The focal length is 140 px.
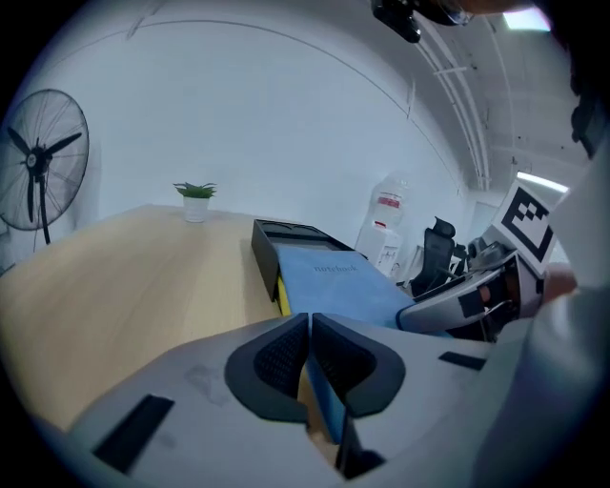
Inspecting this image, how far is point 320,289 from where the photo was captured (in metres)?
0.15

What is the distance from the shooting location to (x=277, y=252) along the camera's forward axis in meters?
0.20

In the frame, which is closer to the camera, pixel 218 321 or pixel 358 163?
pixel 218 321

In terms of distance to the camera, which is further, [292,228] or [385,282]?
[292,228]

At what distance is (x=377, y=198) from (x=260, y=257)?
118.6 cm

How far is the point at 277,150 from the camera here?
77.4 cm

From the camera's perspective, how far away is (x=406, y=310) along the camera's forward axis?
116mm

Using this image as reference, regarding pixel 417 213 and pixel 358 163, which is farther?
pixel 417 213

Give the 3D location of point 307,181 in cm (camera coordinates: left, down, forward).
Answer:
(0.5, -41.3, 92.1)

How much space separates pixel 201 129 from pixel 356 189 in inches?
44.85

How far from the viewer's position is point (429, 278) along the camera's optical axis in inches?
43.19

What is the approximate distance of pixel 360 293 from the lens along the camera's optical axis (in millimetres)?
158

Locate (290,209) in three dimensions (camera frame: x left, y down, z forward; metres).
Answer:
(0.120, -0.228, 0.946)

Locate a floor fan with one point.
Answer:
[38,161]

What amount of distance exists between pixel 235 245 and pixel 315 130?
35.47 inches

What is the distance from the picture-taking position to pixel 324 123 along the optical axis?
81.0 centimetres

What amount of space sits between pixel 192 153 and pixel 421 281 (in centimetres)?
198.2

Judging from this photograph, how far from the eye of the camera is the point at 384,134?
1.02 metres
